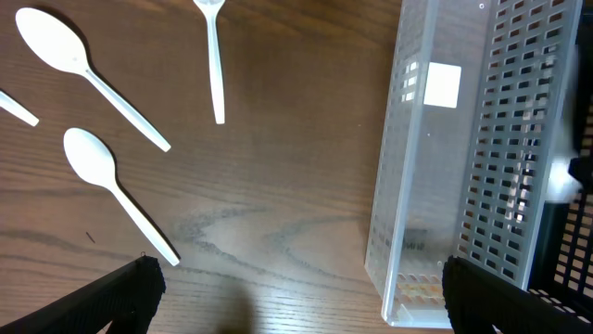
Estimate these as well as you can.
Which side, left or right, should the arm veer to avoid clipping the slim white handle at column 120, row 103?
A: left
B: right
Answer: B: right
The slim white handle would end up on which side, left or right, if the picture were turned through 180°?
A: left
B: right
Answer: B: right
